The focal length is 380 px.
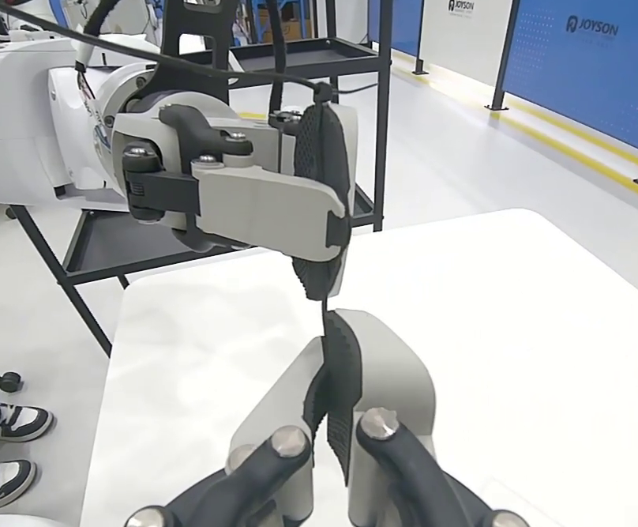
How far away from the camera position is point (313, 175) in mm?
116

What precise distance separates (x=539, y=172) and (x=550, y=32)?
57.6 centimetres

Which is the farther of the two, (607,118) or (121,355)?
(607,118)

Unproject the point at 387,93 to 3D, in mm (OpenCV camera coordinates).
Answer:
(121, -304, 721)

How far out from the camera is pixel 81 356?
1100 millimetres

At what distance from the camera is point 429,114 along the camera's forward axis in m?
2.19

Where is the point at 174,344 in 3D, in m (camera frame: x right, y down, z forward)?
(-0.145, 0.082, 0.389)

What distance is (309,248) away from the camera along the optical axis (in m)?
0.11

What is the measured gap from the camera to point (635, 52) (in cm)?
136.0

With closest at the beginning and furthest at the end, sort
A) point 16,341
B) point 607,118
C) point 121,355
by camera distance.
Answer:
point 121,355, point 16,341, point 607,118

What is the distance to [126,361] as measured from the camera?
0.38 metres

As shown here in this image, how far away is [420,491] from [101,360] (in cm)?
122.1

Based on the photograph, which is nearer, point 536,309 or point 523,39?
point 536,309

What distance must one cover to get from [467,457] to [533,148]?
190.1 cm

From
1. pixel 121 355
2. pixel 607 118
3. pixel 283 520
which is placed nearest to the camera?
pixel 283 520

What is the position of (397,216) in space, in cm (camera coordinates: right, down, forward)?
(28.5, -17.1, 144.1)

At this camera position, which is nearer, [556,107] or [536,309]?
[536,309]

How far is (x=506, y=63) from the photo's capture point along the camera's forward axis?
5.955 ft

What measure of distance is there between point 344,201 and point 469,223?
0.45m

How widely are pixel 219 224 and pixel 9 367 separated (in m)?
1.29

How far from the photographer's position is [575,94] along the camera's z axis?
1599mm

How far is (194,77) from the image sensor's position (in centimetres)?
20.5
